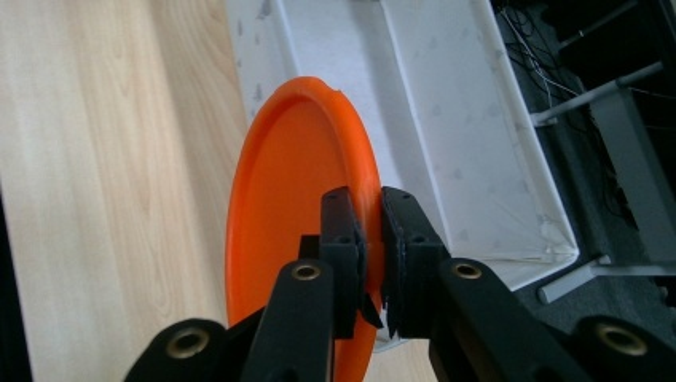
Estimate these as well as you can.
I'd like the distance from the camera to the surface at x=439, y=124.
53 cm
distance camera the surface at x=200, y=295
40 cm
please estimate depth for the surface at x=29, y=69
38 cm
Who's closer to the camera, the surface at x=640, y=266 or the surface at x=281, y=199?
the surface at x=281, y=199
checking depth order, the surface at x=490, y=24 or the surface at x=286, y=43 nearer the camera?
the surface at x=286, y=43
